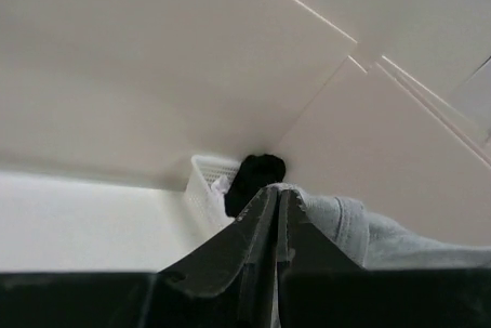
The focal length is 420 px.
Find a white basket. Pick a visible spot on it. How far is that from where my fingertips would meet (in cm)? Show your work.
Where the fingertips would meet: at (278, 199), depth ≈ 14.9 cm
White basket: at (211, 219), depth ≈ 97.9 cm
Ahead = object depth - fingertip depth = 97.9 - 14.9 = 83.0 cm
Right of the fingertips ≈ -18.1 cm
Down from the fingertips ≈ 13.9 cm
Distance = √(ahead² + right² + down²) = √(83.0² + (-18.1)² + 13.9²) = 86.1 cm
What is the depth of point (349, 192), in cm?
102.0
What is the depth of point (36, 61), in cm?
67.7
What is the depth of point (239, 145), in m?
1.10
